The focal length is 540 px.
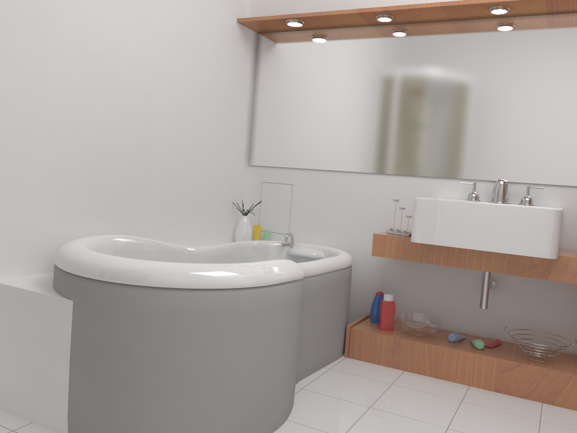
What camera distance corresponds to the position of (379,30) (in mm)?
3236

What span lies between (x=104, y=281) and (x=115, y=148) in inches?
38.0

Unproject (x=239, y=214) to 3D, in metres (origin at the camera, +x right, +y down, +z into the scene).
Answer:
(-0.33, -0.01, 3.64)

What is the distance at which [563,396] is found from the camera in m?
2.52

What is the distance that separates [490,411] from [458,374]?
0.33 metres

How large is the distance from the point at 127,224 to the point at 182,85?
2.75ft

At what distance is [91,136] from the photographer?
2.45m

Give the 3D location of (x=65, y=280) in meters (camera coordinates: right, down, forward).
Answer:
(-0.80, 0.23, 1.92)

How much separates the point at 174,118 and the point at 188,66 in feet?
1.03

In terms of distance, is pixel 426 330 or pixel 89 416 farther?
pixel 426 330

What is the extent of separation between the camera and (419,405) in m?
2.42

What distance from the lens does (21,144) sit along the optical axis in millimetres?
2148

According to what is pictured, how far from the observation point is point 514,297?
9.65 ft

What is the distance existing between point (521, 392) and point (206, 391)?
1620 millimetres

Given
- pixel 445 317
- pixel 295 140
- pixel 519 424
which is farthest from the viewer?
pixel 295 140

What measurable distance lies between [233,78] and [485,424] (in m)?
2.40

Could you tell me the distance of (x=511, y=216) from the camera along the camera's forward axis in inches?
95.6

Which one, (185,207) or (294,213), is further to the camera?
(294,213)

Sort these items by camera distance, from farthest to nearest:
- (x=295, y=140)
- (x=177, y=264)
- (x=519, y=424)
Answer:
(x=295, y=140) → (x=519, y=424) → (x=177, y=264)

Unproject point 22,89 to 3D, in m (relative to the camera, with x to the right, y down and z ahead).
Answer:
(-1.05, -0.50, 2.13)

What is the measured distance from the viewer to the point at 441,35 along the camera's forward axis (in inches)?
121

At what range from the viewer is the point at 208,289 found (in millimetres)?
1826

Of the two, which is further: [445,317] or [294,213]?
[294,213]
